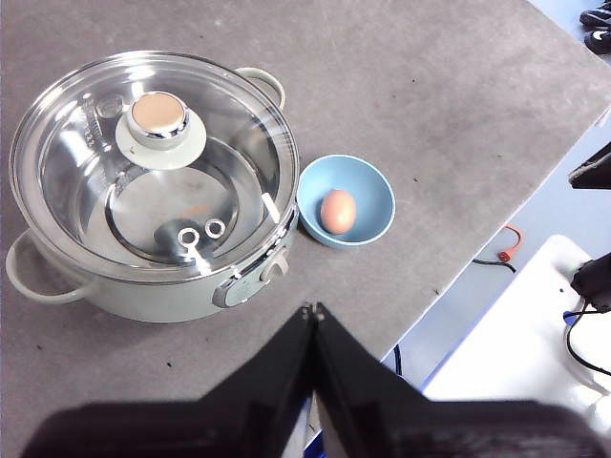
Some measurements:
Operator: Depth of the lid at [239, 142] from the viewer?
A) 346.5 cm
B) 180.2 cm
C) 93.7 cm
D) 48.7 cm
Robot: D
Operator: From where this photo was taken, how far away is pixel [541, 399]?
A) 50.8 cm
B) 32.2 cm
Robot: A
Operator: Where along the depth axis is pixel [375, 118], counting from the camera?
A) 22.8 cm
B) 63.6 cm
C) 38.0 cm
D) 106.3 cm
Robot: B
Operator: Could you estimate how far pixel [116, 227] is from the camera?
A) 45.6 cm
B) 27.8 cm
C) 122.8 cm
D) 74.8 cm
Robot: A
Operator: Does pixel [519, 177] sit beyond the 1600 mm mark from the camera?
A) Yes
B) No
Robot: B
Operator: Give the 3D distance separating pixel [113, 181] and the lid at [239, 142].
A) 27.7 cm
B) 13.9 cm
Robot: B
